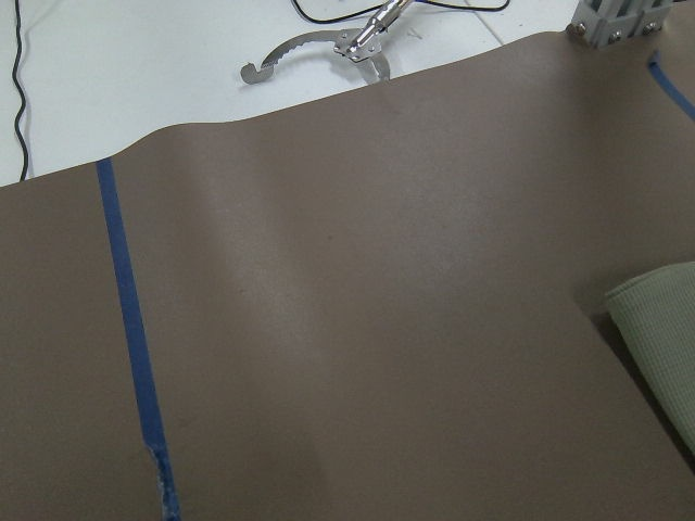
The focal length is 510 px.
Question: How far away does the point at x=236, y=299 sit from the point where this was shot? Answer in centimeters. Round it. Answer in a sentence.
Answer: It's roughly 29 cm from the lens.

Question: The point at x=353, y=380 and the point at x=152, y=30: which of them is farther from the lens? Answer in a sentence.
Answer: It's the point at x=152, y=30.

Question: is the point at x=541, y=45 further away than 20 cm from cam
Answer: Yes

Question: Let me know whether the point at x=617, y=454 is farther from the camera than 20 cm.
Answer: Yes

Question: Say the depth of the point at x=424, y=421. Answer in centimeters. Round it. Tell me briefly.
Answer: Somewhere near 25 cm.

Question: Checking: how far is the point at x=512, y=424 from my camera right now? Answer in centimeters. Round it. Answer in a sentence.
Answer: It's roughly 25 cm from the lens.

